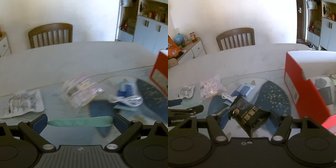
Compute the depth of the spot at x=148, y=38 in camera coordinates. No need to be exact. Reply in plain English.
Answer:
Close to 1907 mm.
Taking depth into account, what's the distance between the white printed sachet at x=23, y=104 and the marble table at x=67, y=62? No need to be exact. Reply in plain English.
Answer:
That's roughly 219 mm.
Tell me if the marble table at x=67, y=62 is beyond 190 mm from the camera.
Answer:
yes
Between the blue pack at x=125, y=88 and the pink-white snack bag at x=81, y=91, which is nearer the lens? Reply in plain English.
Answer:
The pink-white snack bag, I think.
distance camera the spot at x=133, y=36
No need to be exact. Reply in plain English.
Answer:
2313 mm or so.
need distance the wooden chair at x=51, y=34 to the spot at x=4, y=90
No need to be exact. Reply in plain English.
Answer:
Approximately 895 mm.
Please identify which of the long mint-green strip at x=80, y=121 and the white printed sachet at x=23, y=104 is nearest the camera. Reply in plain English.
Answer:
The long mint-green strip is in front.
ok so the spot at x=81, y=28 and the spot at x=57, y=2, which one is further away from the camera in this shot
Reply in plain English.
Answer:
The spot at x=81, y=28 is the more distant one.
